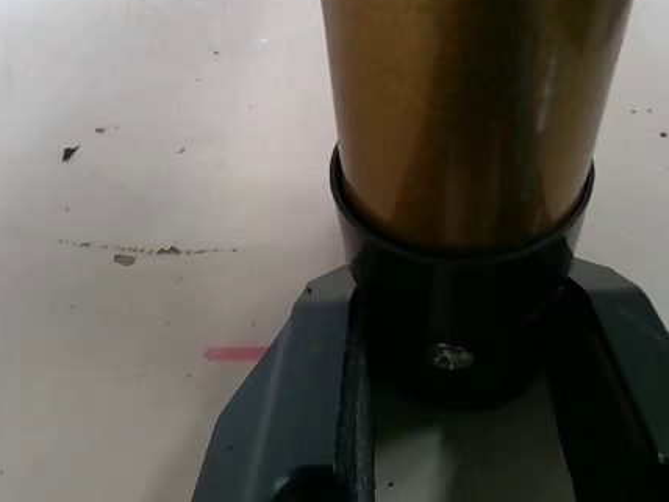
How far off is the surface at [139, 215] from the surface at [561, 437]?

around 84 millimeters

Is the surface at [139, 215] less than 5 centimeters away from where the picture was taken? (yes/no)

no

